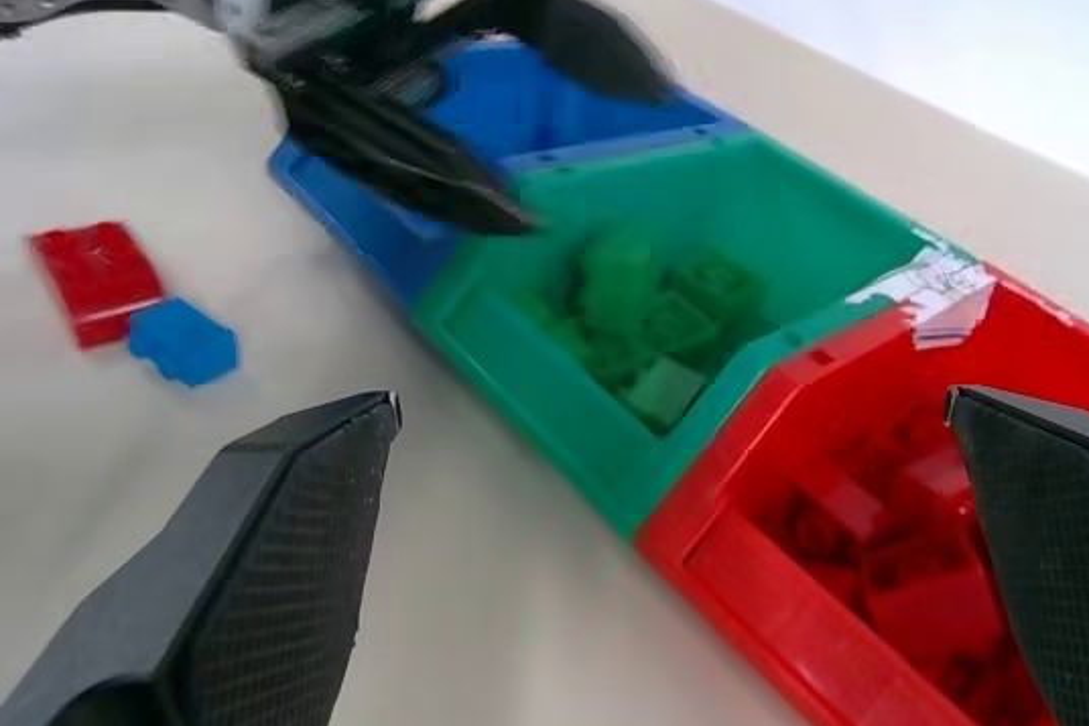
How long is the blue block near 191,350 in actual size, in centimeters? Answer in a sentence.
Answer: Based on the photo, the length of the blue block near 191,350 is estimated at 3.8 centimeters.
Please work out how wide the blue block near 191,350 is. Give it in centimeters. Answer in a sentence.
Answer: The blue block near 191,350 has a width of 2.6 centimeters.
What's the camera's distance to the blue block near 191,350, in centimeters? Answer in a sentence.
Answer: The depth of the blue block near 191,350 is 27.4 centimeters.
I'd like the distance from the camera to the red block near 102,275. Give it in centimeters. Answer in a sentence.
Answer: Seen from the camera, the red block near 102,275 lies at a depth of 29.2 centimeters.
